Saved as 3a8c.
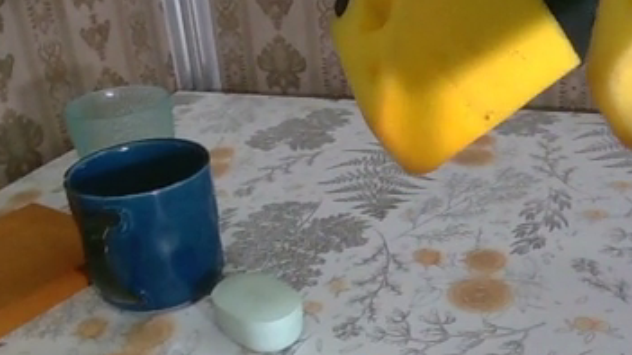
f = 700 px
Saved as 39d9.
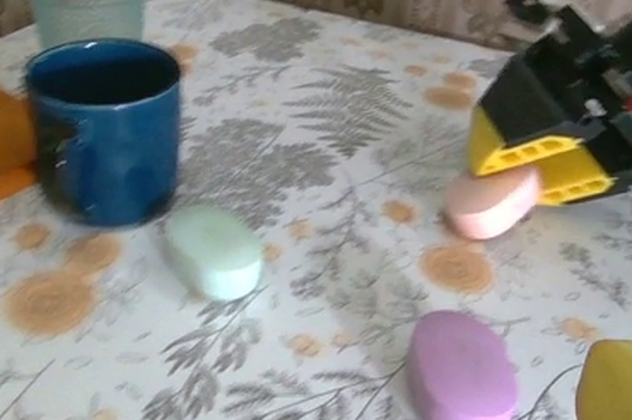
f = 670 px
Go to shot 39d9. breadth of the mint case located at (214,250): 61 millimetres
